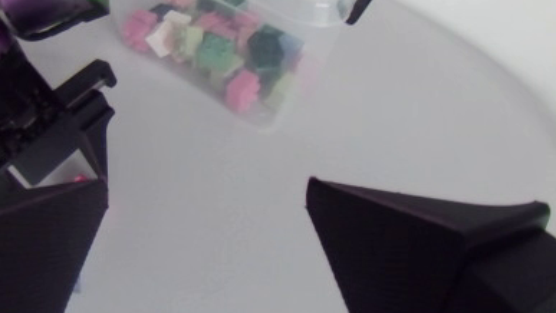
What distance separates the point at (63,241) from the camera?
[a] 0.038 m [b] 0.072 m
[b]
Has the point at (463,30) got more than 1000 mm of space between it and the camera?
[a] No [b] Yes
[a]
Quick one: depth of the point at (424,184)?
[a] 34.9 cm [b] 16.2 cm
[a]
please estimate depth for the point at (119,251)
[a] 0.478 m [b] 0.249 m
[b]
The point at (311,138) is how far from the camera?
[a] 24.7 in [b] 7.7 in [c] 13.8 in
[c]
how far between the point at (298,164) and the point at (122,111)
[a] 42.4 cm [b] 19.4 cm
[b]
